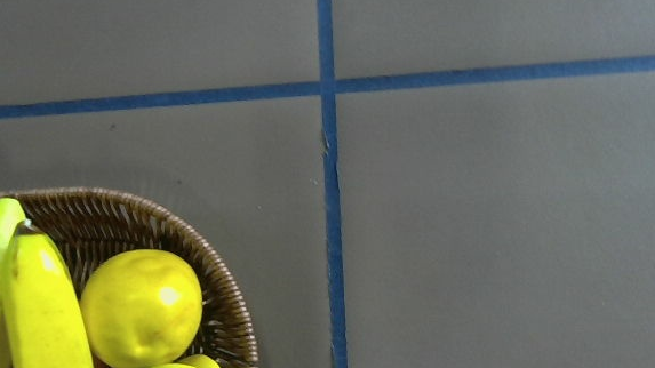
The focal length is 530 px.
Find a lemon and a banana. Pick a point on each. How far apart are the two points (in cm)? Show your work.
Lemon: pixel (141, 298), depth ≈ 29.6 cm
Banana: pixel (47, 333), depth ≈ 27.0 cm
Difference across the image ≈ 4.1 cm
Depth difference = 29.6 − 27.0 = 2.6 cm
Distance = √(difference across the image² + depth difference²) = √(4.1² + 2.6²) = 4.9 cm
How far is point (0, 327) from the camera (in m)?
0.286
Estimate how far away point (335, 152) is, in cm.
36.8
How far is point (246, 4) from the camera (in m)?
0.379
